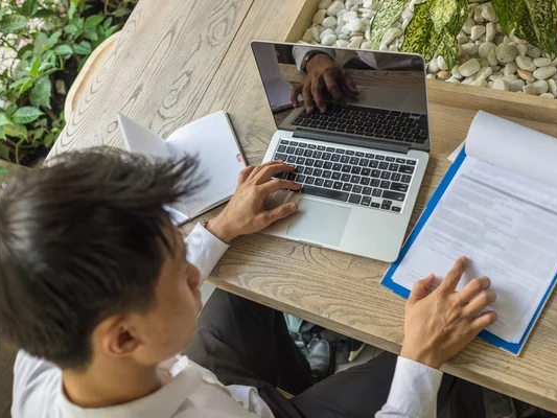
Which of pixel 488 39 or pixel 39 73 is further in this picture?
pixel 39 73

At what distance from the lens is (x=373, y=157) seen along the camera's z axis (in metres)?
0.91

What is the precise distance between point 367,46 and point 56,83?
3.93 ft

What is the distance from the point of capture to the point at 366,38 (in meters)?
1.09

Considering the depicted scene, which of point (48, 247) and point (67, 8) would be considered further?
point (67, 8)

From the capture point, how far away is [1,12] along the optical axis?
1520 mm

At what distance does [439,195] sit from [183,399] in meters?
0.47

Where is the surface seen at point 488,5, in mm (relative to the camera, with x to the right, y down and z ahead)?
(373, -361, 1007)

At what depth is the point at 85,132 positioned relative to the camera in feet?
3.84

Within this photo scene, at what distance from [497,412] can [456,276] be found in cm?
42

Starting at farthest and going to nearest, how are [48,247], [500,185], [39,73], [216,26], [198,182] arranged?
[39,73] > [216,26] > [500,185] > [198,182] > [48,247]

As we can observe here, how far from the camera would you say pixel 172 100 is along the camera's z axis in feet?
3.73

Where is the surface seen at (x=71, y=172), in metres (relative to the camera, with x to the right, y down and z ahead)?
(-0.20, -0.03, 0.55)

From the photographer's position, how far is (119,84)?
120 cm

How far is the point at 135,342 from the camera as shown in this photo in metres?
0.61

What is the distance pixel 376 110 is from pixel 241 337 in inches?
18.5

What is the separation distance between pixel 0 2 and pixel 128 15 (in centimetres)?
41

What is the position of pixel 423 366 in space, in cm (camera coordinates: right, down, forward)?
(19, 21, 75)

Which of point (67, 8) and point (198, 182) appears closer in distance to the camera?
point (198, 182)

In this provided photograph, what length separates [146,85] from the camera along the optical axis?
3.86ft

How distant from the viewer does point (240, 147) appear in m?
1.03

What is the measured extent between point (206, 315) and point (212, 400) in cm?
35

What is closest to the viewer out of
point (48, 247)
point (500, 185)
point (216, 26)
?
point (48, 247)
